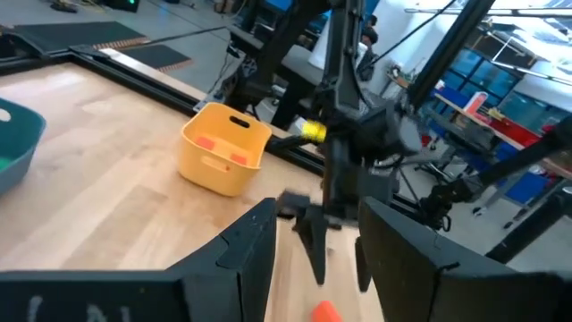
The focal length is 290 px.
Query: How far forward, along the gripper's axis, is the teal bin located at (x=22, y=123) from the tips of the jaws?
Options: 232 mm | 114 mm
Result: 232 mm
Query: What's the sideways correction so the jaws line up with the teal bin?
Options: left: 320 mm | right: 320 mm
Result: left: 320 mm
